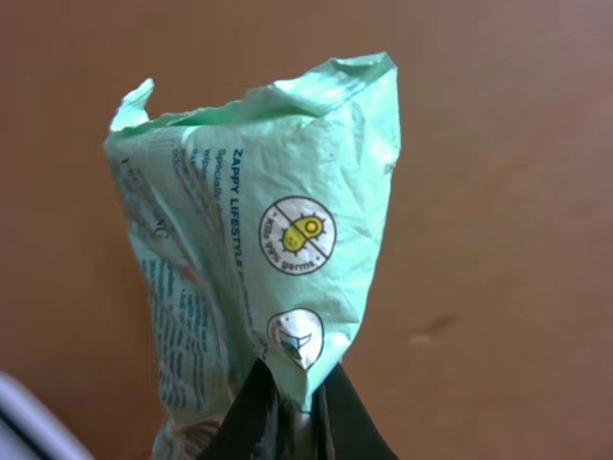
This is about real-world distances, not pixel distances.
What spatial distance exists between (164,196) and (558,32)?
16.3cm

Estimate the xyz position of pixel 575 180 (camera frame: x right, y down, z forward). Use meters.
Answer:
(0.111, -0.020, 0.169)

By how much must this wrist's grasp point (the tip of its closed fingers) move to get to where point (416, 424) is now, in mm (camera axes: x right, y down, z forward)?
(54, 61, 108)

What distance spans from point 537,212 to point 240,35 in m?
0.151

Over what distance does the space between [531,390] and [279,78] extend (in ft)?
0.602

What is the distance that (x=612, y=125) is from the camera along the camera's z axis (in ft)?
0.533

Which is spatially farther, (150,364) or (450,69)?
(150,364)

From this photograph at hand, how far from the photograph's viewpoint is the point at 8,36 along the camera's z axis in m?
0.211

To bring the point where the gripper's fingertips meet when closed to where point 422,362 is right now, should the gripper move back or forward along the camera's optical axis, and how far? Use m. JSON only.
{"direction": "forward", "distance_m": 0.101}

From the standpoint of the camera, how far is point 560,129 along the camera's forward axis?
0.166 m

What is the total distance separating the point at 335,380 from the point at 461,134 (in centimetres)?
13.2

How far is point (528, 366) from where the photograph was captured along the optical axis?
187 millimetres

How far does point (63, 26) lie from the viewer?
20.3cm

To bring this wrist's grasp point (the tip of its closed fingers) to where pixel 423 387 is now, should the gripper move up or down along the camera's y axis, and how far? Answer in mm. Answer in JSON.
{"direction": "down", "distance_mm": 42}

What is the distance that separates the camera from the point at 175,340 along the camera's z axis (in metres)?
0.104

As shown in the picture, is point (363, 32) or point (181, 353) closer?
point (181, 353)

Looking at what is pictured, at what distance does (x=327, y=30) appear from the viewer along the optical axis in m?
0.177

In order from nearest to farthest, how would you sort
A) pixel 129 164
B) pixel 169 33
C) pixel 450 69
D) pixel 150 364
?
pixel 129 164 → pixel 450 69 → pixel 169 33 → pixel 150 364

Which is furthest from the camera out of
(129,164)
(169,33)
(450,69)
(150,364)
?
(150,364)

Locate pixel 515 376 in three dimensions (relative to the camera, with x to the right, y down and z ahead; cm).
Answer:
(9.6, 6.7, 18.9)

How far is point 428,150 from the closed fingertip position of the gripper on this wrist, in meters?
0.120

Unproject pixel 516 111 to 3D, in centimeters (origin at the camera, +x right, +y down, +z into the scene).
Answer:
(8.6, -4.9, 16.8)

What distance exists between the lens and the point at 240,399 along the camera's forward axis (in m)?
0.072

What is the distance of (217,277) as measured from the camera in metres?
0.090

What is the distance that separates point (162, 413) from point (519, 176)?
0.219 m

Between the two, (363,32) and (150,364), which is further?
(150,364)

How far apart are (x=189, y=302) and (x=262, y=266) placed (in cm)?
3.2
